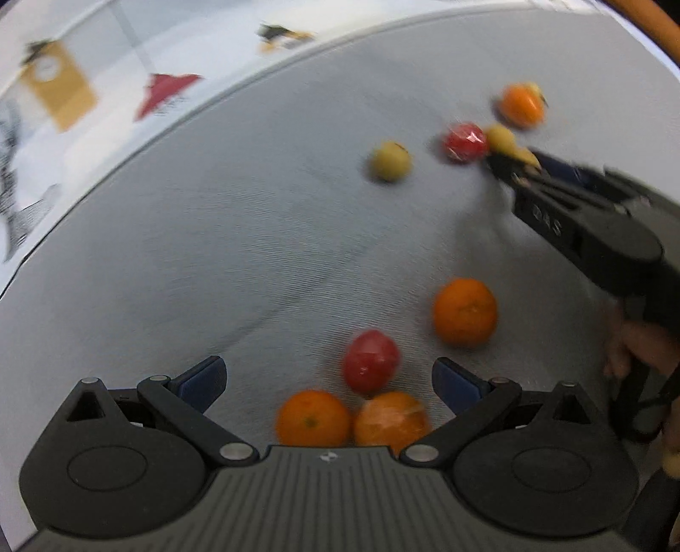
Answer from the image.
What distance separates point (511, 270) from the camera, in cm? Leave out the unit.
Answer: 16.5
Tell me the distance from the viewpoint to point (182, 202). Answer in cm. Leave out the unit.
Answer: 20.2
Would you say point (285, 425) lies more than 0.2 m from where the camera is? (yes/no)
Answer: no
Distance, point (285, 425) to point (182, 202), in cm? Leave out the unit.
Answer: 16.3
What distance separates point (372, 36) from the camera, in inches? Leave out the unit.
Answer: 9.7
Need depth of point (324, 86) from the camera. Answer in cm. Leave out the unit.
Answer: 22.5
